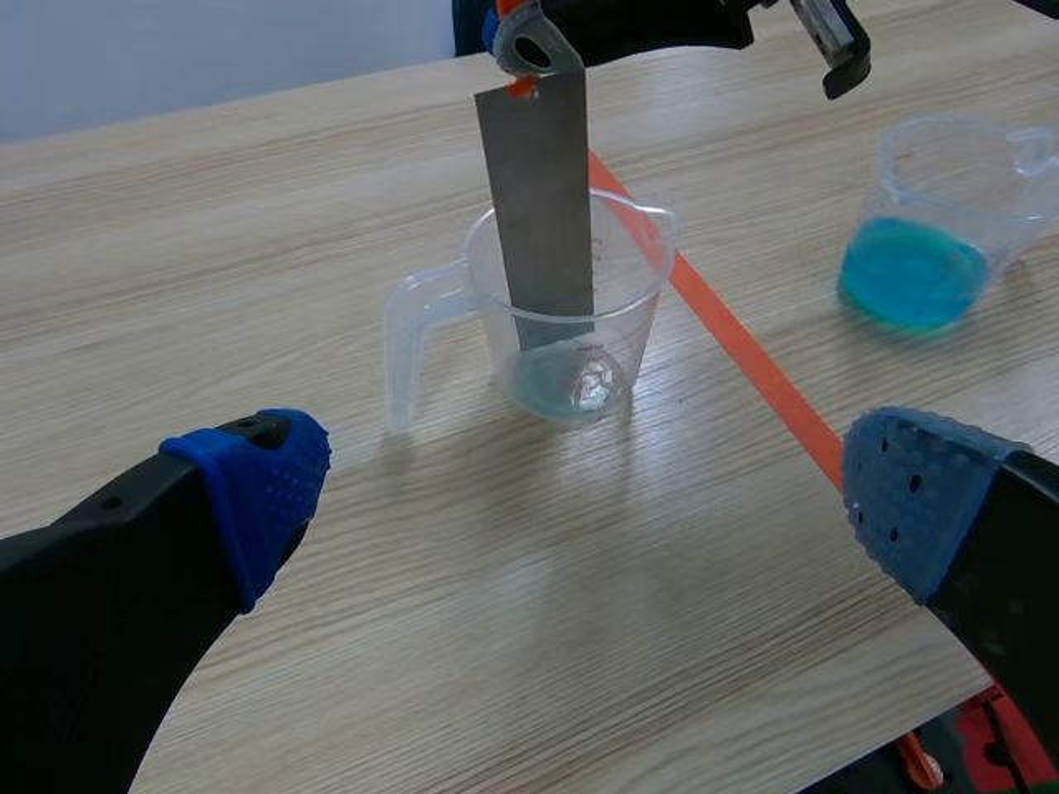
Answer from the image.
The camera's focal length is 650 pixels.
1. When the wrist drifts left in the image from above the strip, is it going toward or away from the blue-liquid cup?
away from
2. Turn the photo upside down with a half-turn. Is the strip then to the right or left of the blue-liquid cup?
right
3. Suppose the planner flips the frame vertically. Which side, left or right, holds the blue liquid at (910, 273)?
right
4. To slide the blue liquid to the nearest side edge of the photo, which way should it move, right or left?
right
